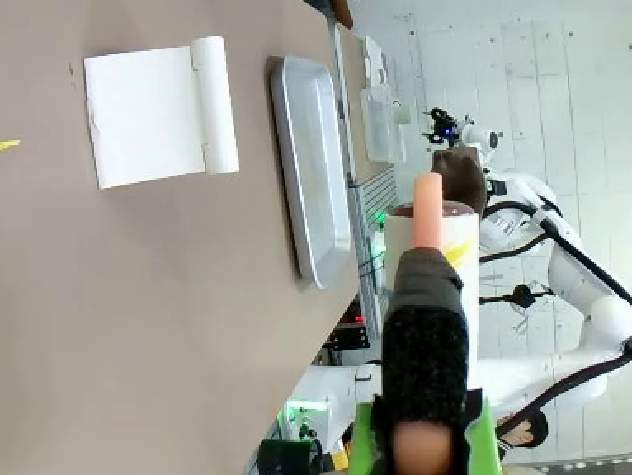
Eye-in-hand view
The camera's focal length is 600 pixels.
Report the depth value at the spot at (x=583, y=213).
3563 millimeters
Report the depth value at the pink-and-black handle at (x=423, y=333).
112 millimeters
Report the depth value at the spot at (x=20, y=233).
357 millimeters
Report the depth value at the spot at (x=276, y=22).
891 millimeters
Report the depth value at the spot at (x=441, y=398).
111 millimeters
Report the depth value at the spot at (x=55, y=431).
365 millimeters
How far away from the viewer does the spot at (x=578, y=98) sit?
3441 millimeters
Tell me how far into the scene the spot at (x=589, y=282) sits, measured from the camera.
1114 millimeters
